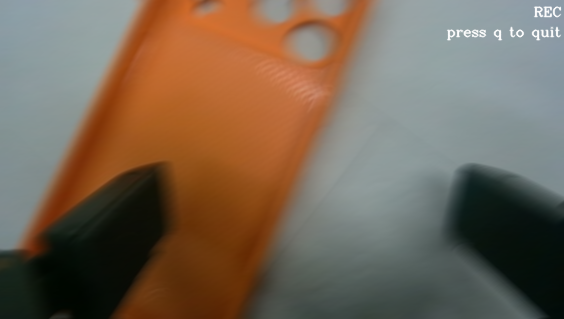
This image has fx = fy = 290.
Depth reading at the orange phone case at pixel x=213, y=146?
about 10.7cm
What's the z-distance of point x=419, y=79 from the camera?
about 10.7cm
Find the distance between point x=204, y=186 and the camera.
about 10.5cm
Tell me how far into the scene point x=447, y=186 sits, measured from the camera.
about 10.0cm
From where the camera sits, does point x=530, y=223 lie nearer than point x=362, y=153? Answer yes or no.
yes
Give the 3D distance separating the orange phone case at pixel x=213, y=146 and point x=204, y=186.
about 1.5cm
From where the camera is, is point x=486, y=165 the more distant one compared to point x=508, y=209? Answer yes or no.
yes
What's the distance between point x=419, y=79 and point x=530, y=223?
about 6.3cm
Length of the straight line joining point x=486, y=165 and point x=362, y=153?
about 4.3cm
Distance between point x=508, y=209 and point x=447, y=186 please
about 3.5cm
